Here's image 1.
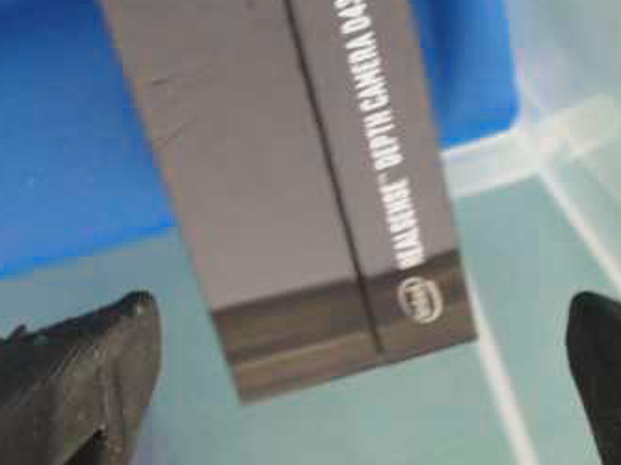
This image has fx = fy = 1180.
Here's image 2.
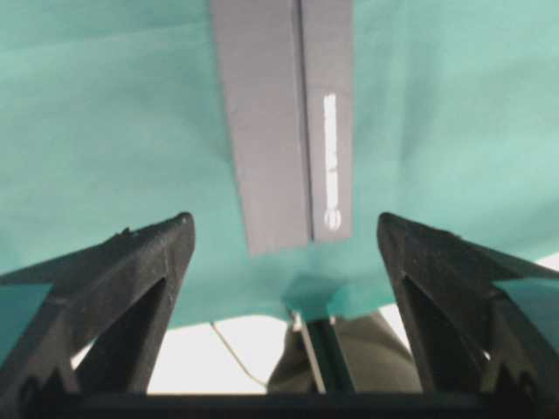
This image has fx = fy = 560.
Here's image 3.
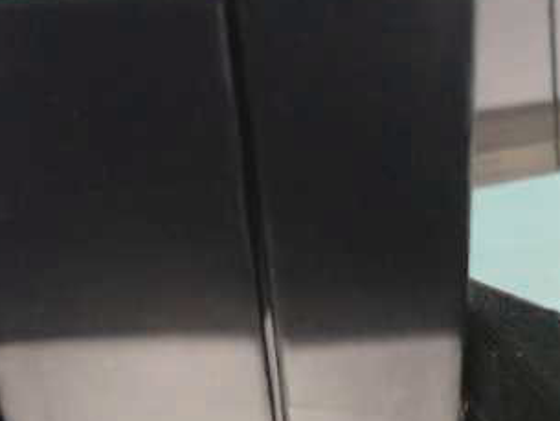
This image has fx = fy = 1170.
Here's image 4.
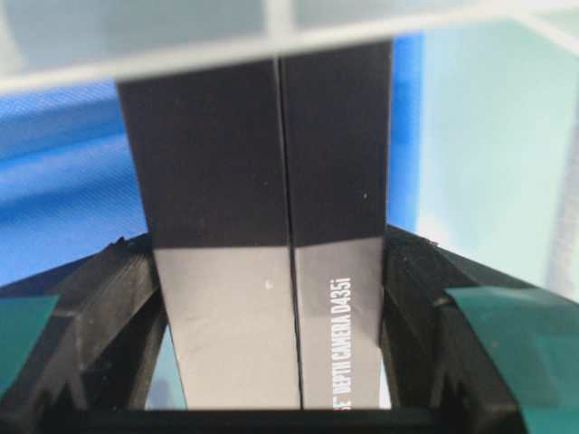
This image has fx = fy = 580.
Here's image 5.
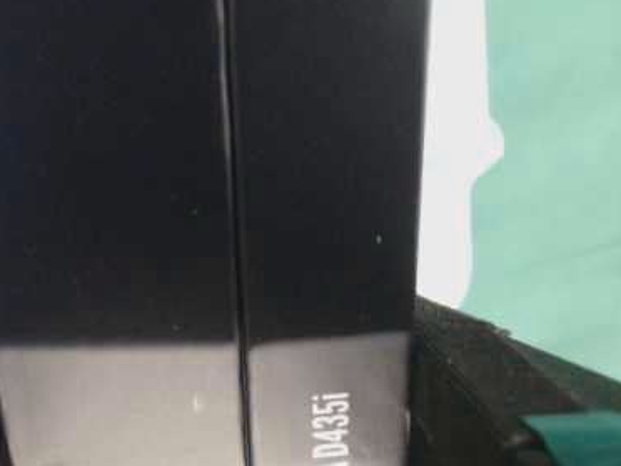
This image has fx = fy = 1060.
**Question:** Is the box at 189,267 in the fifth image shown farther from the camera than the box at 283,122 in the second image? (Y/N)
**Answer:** N

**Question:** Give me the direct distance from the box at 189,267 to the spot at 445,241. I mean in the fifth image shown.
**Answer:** 21.5 centimetres

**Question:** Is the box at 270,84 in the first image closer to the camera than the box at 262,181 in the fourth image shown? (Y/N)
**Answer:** N

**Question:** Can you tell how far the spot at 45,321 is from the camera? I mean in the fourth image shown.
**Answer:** 8.2 centimetres

